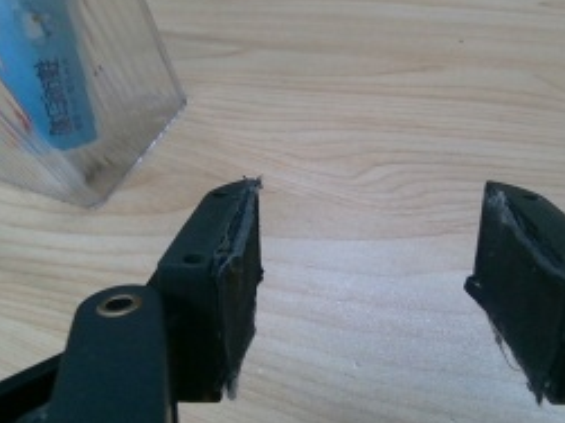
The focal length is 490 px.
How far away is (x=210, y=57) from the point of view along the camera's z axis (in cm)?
29.0

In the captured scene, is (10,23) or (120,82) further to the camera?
(120,82)

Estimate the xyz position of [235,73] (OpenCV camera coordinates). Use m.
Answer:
(-0.026, -0.077, 0.276)

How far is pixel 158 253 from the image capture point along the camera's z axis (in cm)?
21.1

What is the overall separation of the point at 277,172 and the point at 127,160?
0.244 ft

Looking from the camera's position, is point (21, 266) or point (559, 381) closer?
point (559, 381)

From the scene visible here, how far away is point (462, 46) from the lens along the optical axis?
24.5cm

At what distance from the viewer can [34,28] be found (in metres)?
0.18

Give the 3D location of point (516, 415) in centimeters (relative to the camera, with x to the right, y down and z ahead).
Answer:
(7.0, 6.1, 14.0)

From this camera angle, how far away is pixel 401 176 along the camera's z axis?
0.20 m

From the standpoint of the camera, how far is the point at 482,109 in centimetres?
21.6

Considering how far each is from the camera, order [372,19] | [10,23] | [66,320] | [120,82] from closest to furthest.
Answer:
1. [10,23]
2. [66,320]
3. [120,82]
4. [372,19]

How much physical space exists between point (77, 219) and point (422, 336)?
0.16 m

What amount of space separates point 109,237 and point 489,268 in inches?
6.88

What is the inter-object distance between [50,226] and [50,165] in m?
0.04

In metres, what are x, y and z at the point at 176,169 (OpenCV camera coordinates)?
(-0.050, -0.020, 0.239)

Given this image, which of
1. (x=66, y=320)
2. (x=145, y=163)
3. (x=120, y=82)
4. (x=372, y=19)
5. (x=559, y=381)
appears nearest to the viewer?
(x=559, y=381)

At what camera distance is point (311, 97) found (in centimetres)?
24.7

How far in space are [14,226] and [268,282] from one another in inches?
5.24

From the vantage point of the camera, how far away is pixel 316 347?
0.552 ft

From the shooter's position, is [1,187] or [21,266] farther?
[1,187]

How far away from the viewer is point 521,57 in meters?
0.23

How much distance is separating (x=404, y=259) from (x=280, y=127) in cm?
9.6
